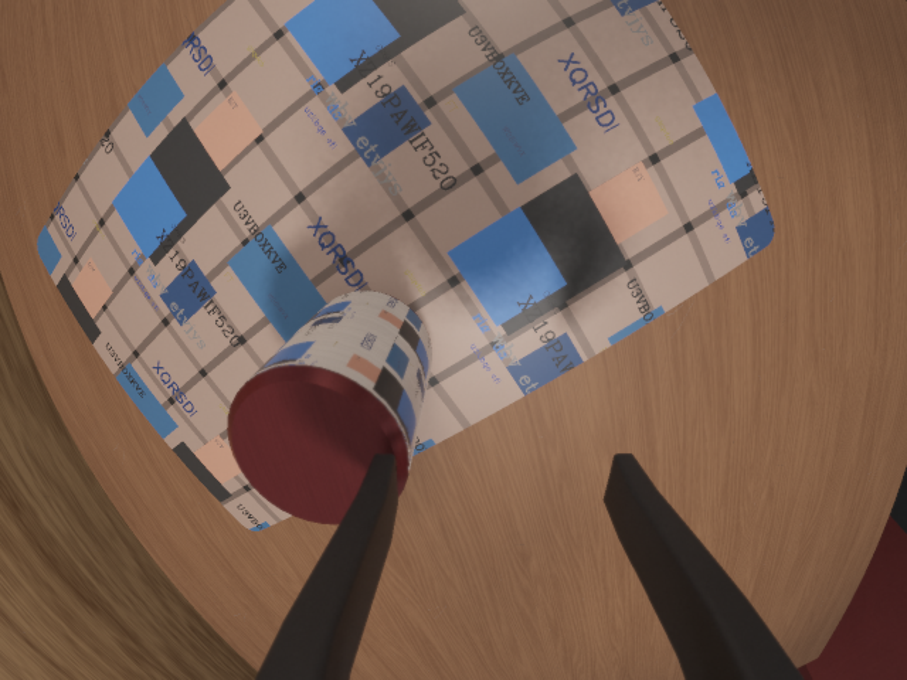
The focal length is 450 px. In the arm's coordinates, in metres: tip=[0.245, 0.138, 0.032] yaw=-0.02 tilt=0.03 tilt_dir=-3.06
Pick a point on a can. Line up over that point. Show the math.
Can: pixel (333, 405)
Going straight down, the gripper lands at: (492, 352)
Offset right in the image ≈ -0.059 m
Offset up in the image ≈ 0.023 m (measured parallel to the ground, though from here the point appears below the landing spot)
Image right, in the arm's axes = (cos(yaw), sin(yaw)) = (cos(-0.02), sin(-0.02)) = (1.000, -0.020)
Image up, in the arm's axes = (-sin(yaw), cos(yaw)) = (0.020, 1.000)
Move = offset right * image right + offset up * image up = -0.059 * (1.000, -0.020) + 0.023 * (0.020, 1.000) = (-0.059, 0.024) m
Target = tip + move = (0.245, 0.138) + (-0.059, 0.024) = (0.186, 0.162) m
Length of the move = sqrt((-0.059)^2 + 0.024^2) = 0.064 m
Lined up before moving (within 0.02 m)? 0.064 >= 0.02, so no
